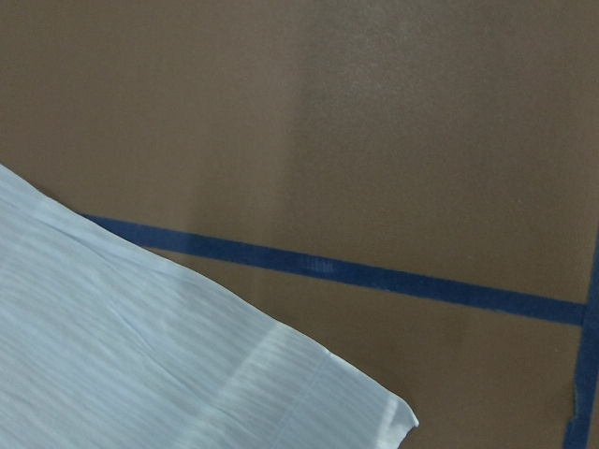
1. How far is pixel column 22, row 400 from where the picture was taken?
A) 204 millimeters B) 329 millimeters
A)
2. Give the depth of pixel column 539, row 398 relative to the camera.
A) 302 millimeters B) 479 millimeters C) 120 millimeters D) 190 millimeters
D)
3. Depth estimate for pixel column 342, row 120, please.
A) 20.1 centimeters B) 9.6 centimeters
A)
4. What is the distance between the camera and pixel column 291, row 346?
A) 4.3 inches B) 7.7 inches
B)
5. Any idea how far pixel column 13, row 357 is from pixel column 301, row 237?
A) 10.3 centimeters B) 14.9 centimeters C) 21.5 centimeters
B)
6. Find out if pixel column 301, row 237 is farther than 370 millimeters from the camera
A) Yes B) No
B)
